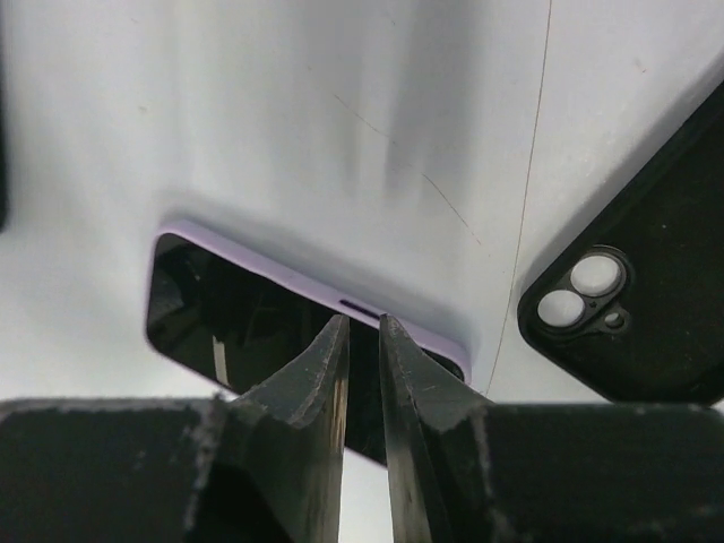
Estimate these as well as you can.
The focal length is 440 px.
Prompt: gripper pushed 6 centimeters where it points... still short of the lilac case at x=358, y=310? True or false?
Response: false

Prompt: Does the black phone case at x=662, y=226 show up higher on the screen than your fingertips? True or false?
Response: True.

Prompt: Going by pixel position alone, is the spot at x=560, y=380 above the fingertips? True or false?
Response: False.

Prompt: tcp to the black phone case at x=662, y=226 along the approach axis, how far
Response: 2.0 centimeters forward.

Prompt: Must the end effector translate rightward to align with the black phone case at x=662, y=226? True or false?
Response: true

